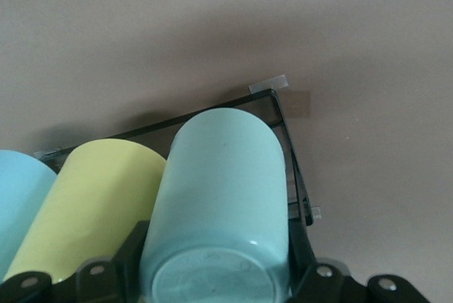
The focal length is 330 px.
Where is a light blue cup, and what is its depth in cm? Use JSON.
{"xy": [214, 263], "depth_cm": 11.4}
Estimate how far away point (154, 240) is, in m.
0.118
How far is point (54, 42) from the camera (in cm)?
26.2
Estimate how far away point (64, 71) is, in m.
0.271
